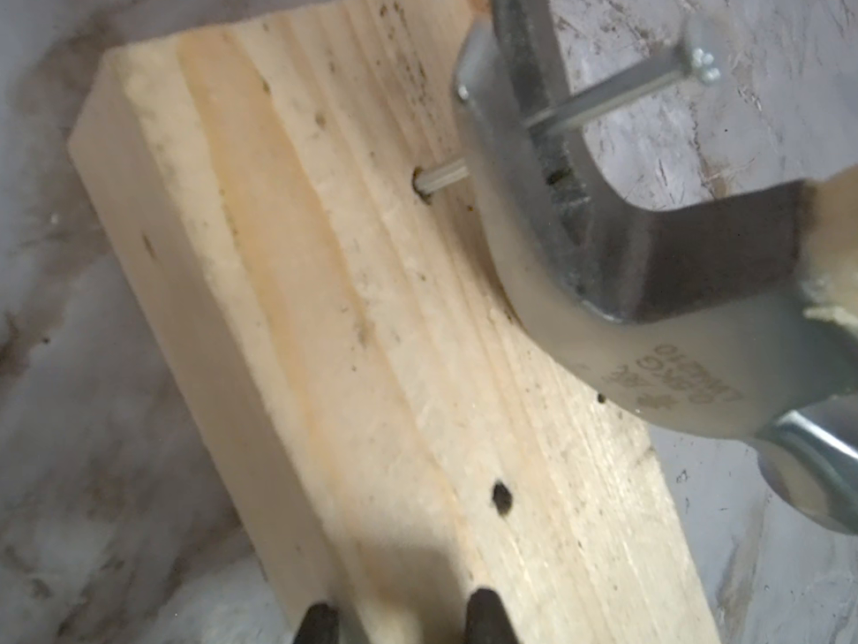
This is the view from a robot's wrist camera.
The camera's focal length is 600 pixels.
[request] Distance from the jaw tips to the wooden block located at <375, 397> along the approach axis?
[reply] About 1.1 cm.
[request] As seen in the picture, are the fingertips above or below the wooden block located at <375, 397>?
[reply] Below.
